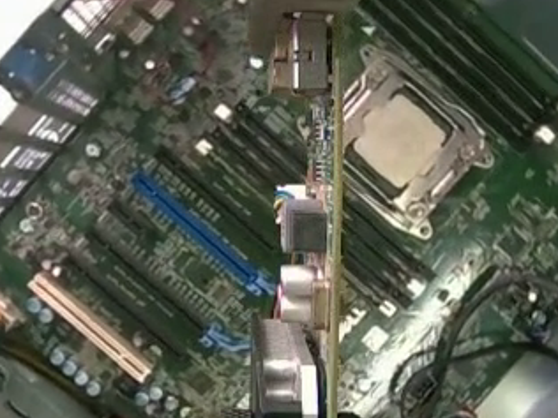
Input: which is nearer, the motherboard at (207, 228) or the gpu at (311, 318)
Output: The gpu
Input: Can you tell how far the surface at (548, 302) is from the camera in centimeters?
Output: 41.8 cm
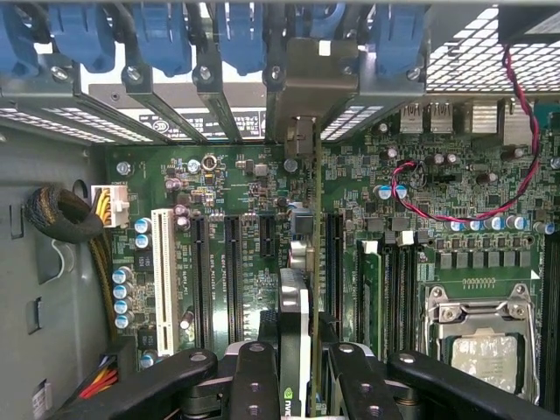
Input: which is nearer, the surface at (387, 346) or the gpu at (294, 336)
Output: The gpu at (294, 336)
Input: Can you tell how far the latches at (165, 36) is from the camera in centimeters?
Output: 8.5 cm
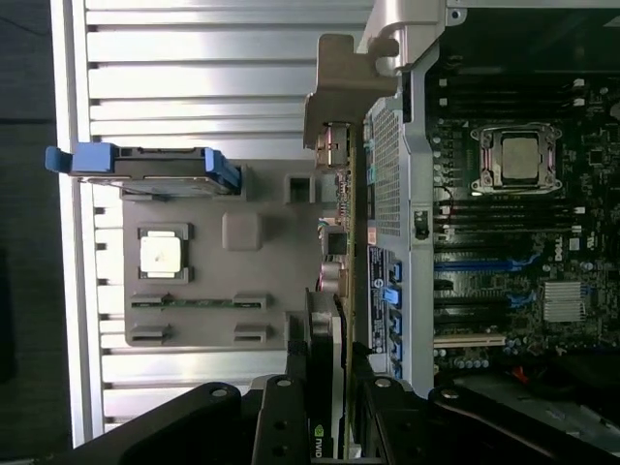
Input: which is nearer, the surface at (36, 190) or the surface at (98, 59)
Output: The surface at (98, 59)
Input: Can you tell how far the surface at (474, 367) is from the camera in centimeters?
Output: 41.9 cm
